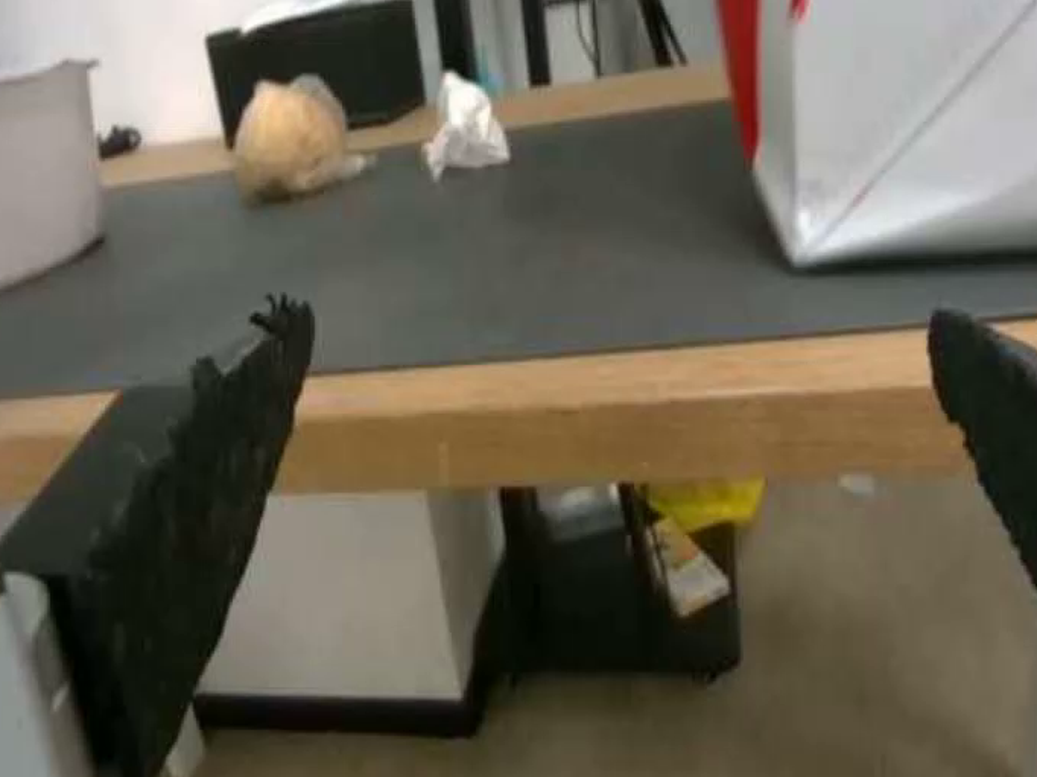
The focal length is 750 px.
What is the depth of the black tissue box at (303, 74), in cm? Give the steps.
True size ≈ 22.7 cm
Opposite edges: (214, 88), (418, 56)
Size in the image = sqrt((418 - 214)^2 + (88 - 56)^2) = 206 px
Distance from the camera = focal length * true size / size in the image = 750 * 22.7 / 206 = 82.6 cm
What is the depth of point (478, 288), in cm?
33.1
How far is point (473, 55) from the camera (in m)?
1.078
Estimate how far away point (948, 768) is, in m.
1.029
